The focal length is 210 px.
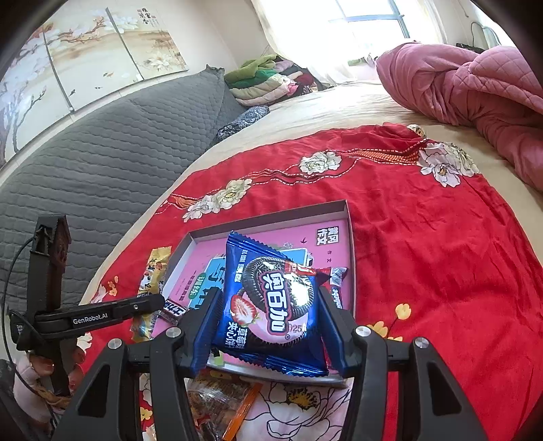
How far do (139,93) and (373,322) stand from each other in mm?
1368

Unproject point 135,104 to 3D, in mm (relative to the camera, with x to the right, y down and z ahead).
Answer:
(-697, -690, 750)

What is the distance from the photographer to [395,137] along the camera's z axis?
0.336 metres

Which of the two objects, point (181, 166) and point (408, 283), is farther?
point (181, 166)

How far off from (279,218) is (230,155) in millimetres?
560

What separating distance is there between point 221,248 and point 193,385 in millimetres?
235

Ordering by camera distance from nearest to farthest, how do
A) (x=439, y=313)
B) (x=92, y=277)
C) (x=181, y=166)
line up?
(x=439, y=313)
(x=92, y=277)
(x=181, y=166)

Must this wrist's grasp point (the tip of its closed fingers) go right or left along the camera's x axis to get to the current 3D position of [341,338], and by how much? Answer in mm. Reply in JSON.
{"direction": "right", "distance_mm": 27}

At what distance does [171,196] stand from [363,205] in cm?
62.4

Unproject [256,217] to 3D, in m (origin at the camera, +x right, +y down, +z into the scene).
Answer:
(-0.020, -0.032, 0.329)

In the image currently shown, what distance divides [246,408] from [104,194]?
863 millimetres

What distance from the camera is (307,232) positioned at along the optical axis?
297 millimetres

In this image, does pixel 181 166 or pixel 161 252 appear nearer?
pixel 161 252

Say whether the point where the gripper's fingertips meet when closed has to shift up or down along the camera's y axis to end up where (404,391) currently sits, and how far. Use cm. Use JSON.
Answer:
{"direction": "down", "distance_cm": 2.3}

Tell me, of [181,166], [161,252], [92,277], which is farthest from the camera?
[181,166]

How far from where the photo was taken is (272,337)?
0.088m

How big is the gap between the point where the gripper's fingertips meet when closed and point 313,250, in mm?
150

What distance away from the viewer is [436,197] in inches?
8.95

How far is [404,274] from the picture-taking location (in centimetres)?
18.2

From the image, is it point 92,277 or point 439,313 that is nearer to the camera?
point 439,313

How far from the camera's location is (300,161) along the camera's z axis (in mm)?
457

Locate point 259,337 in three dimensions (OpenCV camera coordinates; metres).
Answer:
(-0.005, 0.046, 0.088)

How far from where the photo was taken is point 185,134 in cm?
102.7

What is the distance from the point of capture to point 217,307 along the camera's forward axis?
0.322ft

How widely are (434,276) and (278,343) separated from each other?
0.614 ft

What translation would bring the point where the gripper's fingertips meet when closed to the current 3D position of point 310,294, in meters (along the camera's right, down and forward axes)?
(0.020, -0.007, -0.026)

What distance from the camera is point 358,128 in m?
0.439
